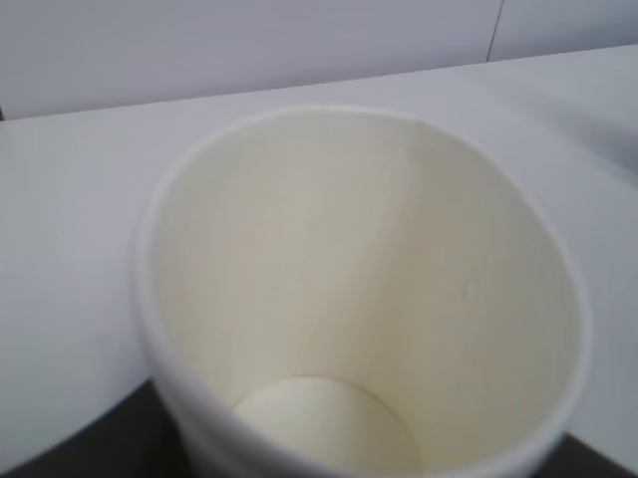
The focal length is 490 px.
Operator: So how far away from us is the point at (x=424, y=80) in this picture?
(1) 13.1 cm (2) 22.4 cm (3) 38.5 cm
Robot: 3
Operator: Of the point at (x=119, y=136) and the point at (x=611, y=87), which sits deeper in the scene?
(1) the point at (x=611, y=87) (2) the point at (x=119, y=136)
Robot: 1
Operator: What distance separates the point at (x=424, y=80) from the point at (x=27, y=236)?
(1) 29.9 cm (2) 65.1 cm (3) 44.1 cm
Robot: 1
